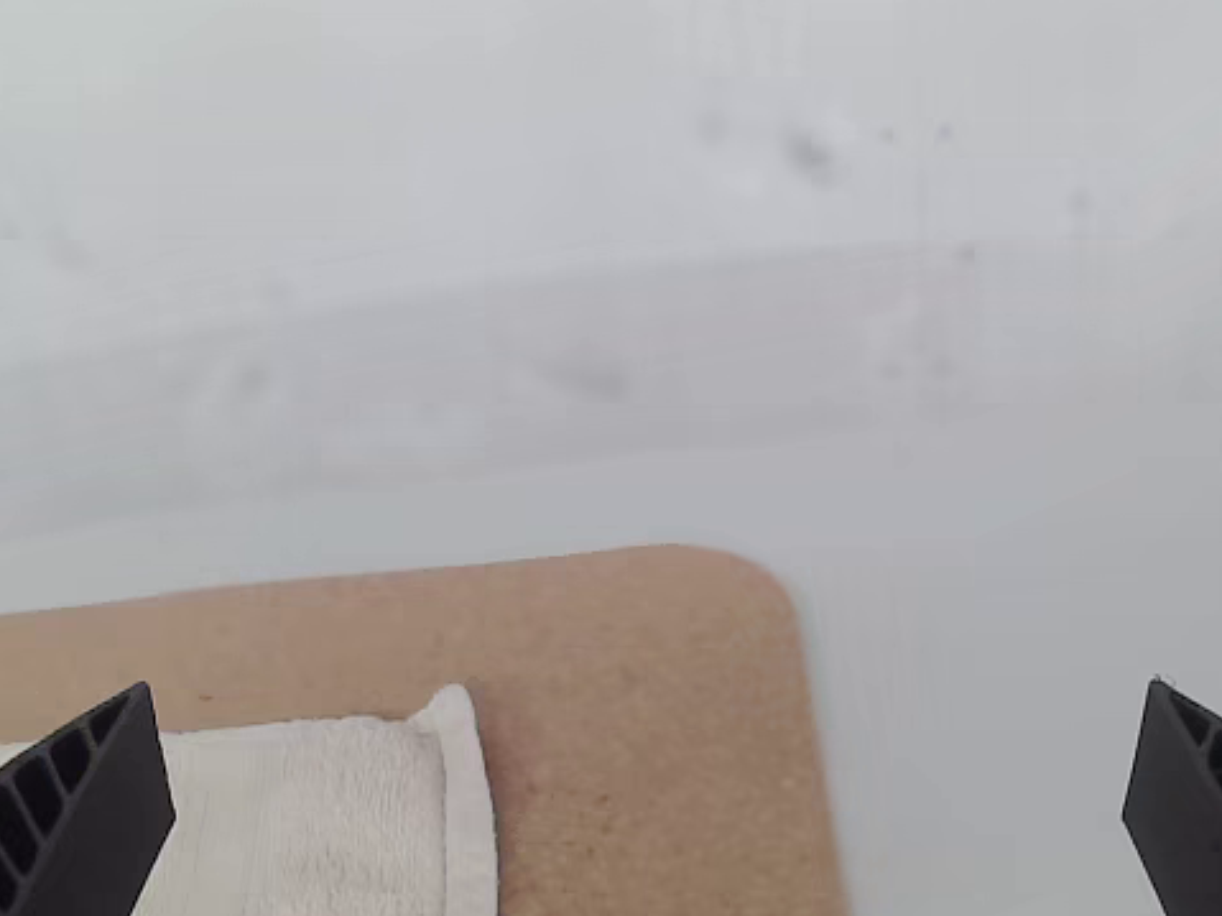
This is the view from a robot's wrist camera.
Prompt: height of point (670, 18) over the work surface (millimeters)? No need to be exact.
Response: It's 80 millimeters up.

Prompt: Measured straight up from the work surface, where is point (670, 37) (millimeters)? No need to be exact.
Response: Its height is 69 millimeters.

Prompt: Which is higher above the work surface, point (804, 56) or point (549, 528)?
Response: It's point (804, 56).

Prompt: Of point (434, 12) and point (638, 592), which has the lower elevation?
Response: Point (638, 592) is lower.

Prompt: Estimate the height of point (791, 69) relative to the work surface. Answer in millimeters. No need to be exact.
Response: Its height is 47 millimeters.

